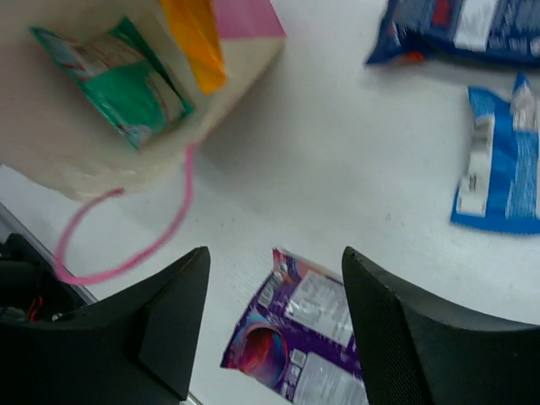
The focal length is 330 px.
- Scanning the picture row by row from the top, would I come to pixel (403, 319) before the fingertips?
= no
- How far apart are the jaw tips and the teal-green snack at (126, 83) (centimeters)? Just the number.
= 27.6
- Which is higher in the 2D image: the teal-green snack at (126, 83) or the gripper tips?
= the teal-green snack at (126, 83)
